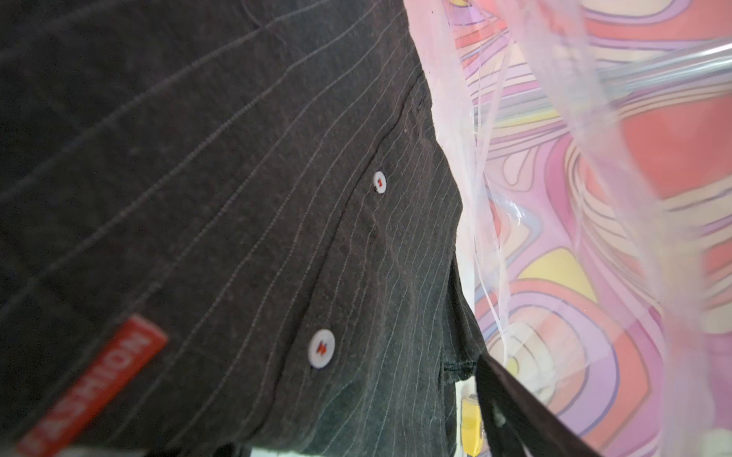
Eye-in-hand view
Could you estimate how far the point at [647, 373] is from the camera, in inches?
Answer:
approximately 14.4 inches
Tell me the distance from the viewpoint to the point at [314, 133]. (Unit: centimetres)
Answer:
approximately 9.2 centimetres
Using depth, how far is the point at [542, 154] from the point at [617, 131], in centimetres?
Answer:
approximately 11.5 centimetres
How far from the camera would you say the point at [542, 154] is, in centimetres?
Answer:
approximately 51.7 centimetres
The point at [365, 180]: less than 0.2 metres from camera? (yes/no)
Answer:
yes
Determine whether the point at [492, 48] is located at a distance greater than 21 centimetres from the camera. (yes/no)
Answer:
yes
